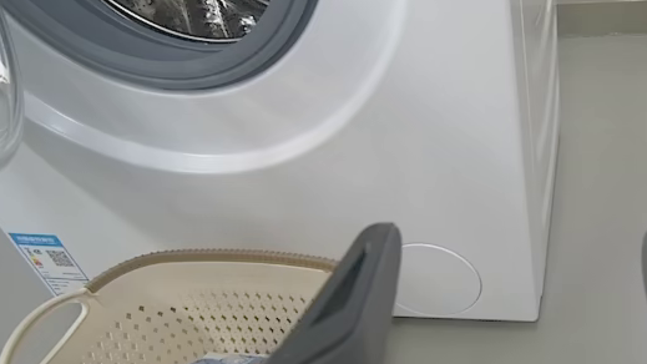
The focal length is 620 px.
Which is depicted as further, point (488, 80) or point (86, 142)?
point (86, 142)

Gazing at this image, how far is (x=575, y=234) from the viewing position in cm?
68.3

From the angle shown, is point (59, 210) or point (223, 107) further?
point (59, 210)

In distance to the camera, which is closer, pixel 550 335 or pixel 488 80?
pixel 488 80

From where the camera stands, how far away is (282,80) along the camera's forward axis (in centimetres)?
53.0

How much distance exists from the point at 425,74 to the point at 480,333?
11.87 inches

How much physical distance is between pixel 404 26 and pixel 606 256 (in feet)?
1.26

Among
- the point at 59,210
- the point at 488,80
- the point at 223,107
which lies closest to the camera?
the point at 488,80

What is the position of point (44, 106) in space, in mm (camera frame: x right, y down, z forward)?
(-241, -69, 632)

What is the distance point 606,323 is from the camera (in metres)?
0.58

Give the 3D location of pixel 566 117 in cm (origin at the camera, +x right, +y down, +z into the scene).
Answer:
(35.9, -9.4, 87.5)

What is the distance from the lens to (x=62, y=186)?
0.68 metres

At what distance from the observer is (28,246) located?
772 mm

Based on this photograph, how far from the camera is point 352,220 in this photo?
0.58m

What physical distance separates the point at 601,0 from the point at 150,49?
0.81 metres

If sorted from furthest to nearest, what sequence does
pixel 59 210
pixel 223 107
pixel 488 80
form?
1. pixel 59 210
2. pixel 223 107
3. pixel 488 80

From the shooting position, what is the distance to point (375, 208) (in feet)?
1.83

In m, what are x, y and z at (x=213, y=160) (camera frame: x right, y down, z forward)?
(-0.094, -0.020, 0.602)

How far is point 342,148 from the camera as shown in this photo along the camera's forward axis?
529 mm

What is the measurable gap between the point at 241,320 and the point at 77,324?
13.7cm

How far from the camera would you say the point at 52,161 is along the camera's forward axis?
0.66 meters

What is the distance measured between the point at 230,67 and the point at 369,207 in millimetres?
164

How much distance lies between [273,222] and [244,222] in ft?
0.10
